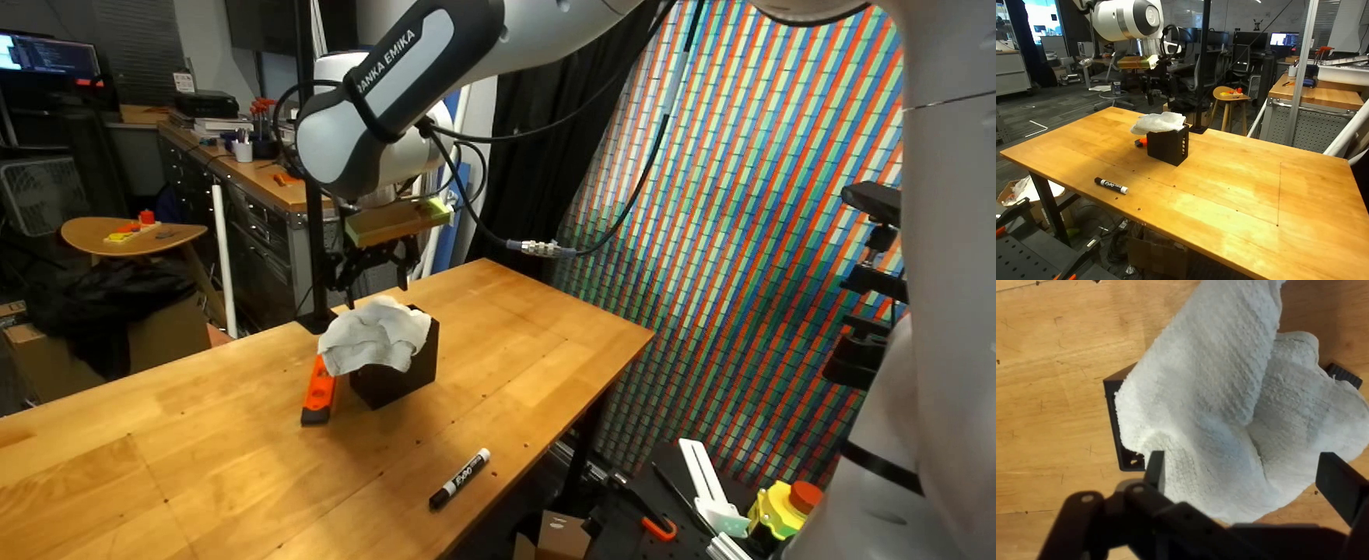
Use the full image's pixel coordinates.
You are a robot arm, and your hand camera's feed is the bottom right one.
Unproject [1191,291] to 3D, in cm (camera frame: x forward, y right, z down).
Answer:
(30.8, 1.0, -13.8)

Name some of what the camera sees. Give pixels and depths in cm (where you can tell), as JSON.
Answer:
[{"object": "cloth", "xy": [1210, 416], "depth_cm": 17.8}, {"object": "box", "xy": [1114, 423]}]

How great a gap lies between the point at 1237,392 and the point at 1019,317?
0.303 meters

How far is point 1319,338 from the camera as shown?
304 millimetres

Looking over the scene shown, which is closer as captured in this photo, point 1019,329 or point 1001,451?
point 1019,329

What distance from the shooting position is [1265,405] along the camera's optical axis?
192 millimetres

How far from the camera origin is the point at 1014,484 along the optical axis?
43.3cm

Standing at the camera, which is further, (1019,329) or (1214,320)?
(1019,329)

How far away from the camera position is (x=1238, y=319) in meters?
0.161

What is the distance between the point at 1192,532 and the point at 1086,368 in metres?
0.311

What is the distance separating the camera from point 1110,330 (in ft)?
1.094

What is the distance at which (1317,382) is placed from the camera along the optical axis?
18.5 centimetres

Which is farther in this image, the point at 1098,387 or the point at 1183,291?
the point at 1098,387

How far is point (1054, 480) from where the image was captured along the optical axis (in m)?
0.420

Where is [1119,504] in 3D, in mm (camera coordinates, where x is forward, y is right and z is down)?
(113, -25, 33)

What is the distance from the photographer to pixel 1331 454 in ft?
0.485

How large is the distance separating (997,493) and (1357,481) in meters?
0.489

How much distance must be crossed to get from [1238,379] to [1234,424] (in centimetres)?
3.0
